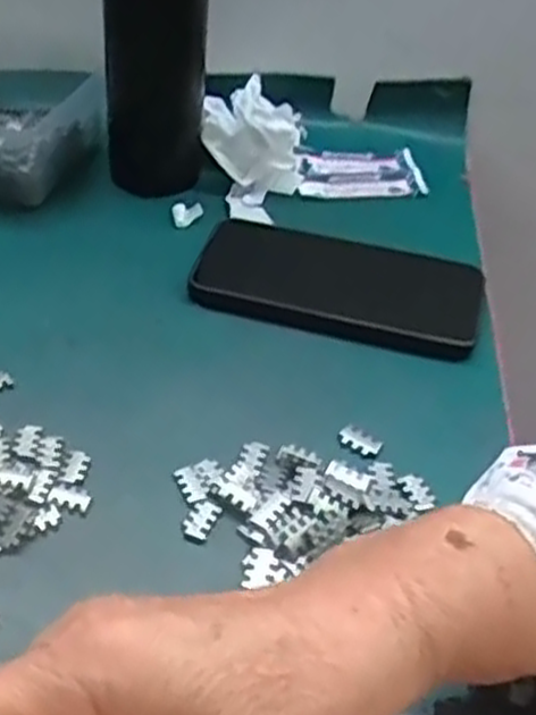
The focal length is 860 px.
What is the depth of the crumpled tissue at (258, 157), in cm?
59.1
